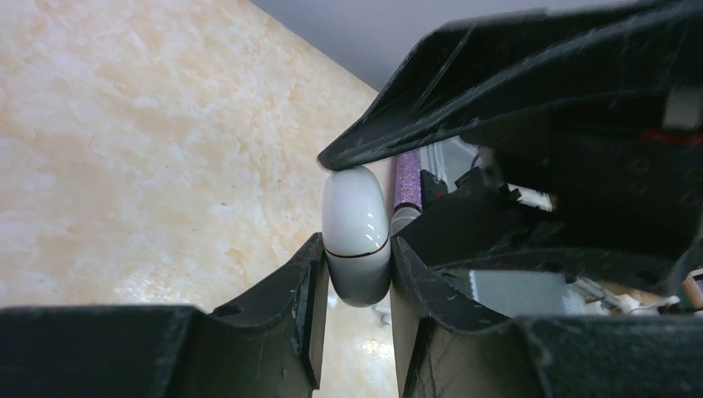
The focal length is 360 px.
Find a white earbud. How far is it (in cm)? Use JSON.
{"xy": [355, 219], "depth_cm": 11.3}
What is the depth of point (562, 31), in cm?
11.7
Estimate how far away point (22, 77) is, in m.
0.309
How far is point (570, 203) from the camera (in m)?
0.156
